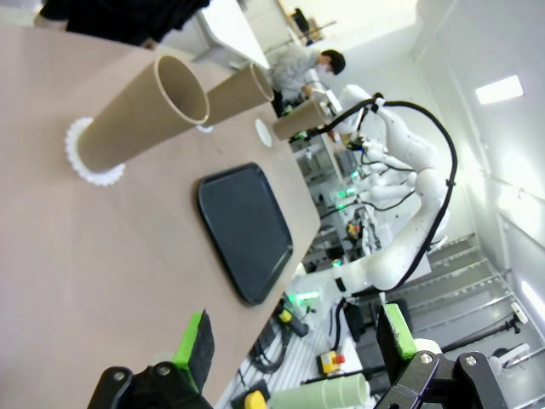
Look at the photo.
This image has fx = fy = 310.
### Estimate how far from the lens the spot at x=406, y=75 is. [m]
~4.57 m

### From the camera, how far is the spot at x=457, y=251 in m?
~4.64 m

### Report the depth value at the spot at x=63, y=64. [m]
~0.33 m

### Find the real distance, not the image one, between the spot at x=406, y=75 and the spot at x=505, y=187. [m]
~2.59 m

